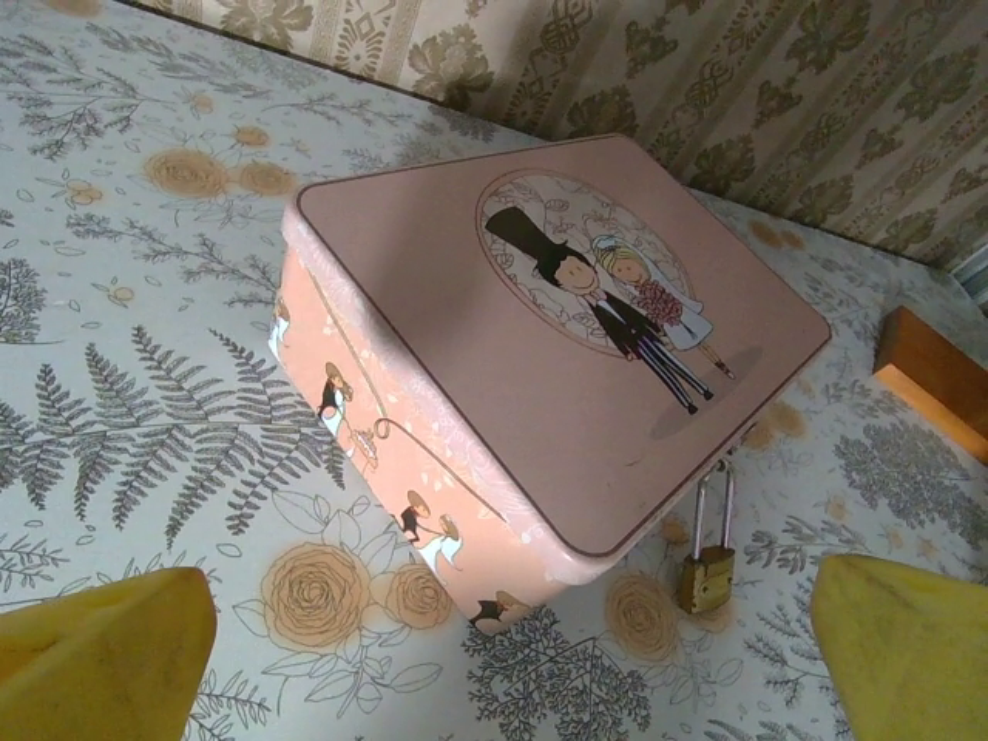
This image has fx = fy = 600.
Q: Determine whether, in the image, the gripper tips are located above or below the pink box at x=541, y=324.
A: Below
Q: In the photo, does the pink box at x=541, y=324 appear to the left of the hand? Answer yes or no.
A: No
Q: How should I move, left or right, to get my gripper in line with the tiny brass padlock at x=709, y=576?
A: Right
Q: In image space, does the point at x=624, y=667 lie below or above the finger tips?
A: Below
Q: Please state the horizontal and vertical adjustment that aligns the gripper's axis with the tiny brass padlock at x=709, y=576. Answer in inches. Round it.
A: 4 in right, 5 in down
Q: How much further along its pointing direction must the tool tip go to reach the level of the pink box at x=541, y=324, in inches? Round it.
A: 6 in
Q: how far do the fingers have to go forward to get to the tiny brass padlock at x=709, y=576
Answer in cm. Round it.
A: 14 cm
